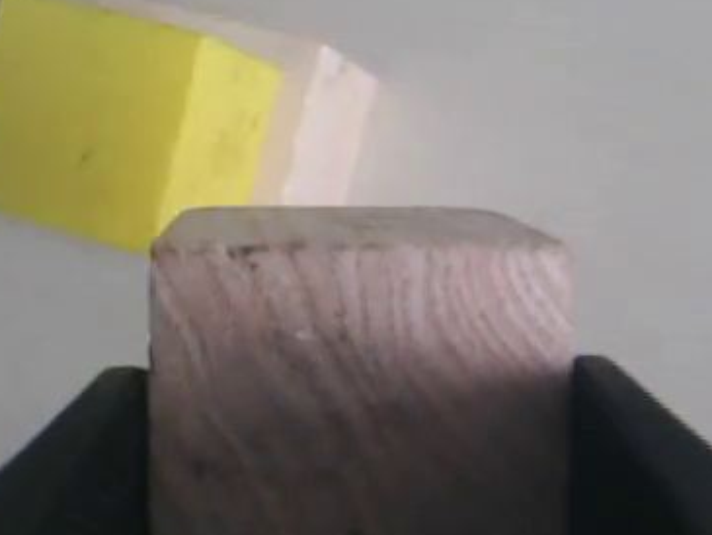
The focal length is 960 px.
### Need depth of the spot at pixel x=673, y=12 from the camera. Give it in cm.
34.1 centimetres

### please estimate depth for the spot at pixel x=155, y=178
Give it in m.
0.240 metres

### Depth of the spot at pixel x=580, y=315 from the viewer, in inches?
14.0 inches

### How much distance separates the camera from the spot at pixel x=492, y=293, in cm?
10.7 centimetres

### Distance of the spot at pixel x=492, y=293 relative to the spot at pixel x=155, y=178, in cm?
15.0 centimetres

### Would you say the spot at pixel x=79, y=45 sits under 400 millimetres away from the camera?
yep

